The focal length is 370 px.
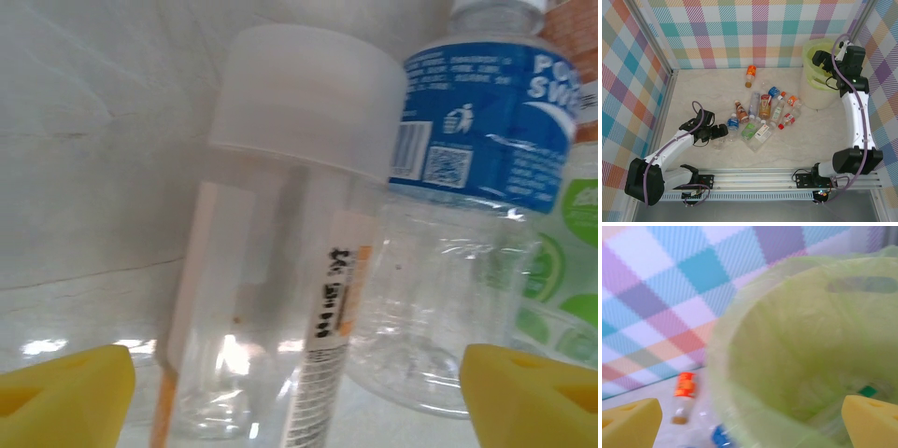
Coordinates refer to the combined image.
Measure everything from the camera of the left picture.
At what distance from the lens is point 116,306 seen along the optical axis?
133mm

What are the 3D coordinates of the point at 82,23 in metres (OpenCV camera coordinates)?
(-0.069, -0.066, 0.118)

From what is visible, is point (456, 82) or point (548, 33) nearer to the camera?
point (456, 82)

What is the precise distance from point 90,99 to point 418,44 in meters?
0.14

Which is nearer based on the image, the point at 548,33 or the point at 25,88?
the point at 25,88

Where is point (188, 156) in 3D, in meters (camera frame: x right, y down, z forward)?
(-0.039, -0.025, 0.135)

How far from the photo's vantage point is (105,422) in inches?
3.16

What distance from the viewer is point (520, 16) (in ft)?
0.41

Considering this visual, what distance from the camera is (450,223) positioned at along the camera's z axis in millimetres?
124

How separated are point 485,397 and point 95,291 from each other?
0.411 ft

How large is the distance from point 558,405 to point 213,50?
13.9cm

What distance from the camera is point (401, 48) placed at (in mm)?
157

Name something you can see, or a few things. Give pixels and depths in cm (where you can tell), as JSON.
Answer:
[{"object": "white cap", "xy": [306, 98]}, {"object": "blue label", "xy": [485, 131], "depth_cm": 10.9}]

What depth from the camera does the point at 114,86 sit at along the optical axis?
0.12 metres

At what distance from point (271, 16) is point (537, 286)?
15.9 cm

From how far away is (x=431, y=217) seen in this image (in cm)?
12.6

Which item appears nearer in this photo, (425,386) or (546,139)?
(546,139)

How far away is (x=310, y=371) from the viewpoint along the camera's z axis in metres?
0.10
